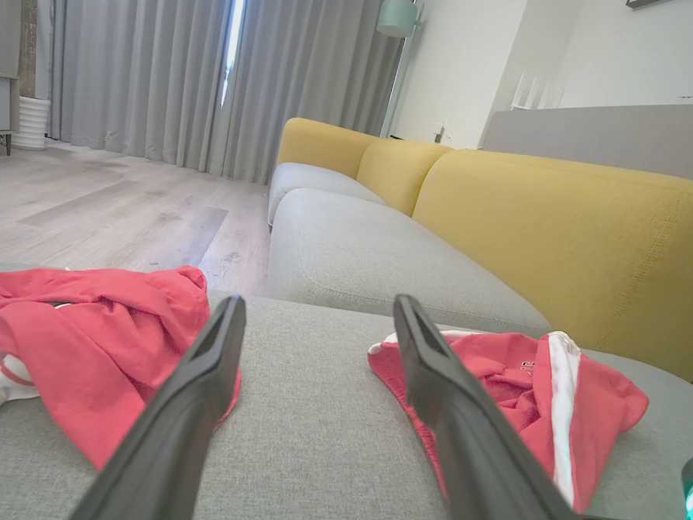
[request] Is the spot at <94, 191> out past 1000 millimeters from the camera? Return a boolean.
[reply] True
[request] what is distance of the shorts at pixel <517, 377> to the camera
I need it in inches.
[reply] 14 inches.
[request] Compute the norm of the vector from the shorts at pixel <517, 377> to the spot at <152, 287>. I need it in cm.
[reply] 33 centimeters.
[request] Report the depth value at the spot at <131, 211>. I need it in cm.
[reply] 184 centimeters.
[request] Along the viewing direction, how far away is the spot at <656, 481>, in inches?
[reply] 12 inches.
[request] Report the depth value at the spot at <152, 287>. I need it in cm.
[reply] 29 centimeters.
